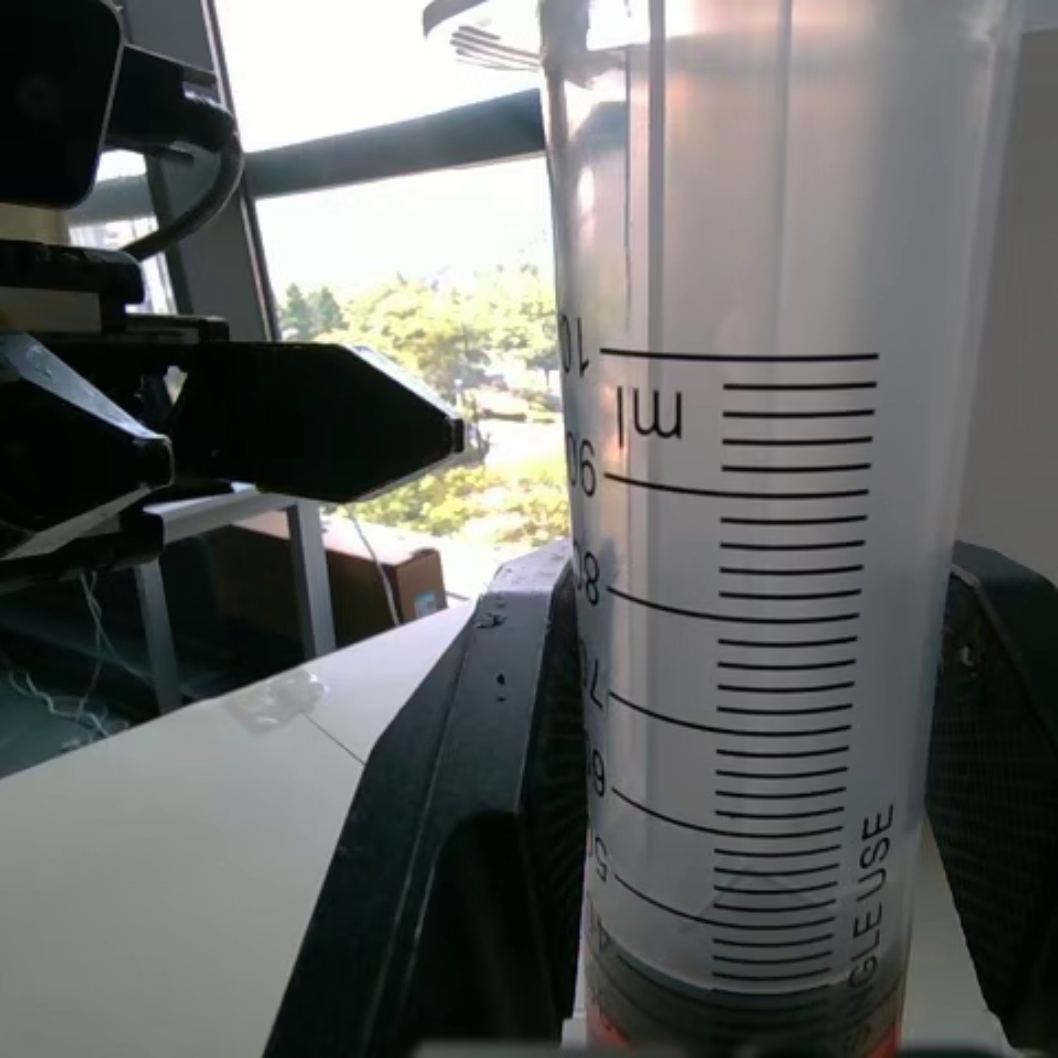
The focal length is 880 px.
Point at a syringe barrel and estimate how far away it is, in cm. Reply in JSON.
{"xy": [779, 166], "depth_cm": 5.7}
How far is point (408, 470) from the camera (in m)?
0.16
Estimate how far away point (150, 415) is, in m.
0.17
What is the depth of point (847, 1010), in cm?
7.8
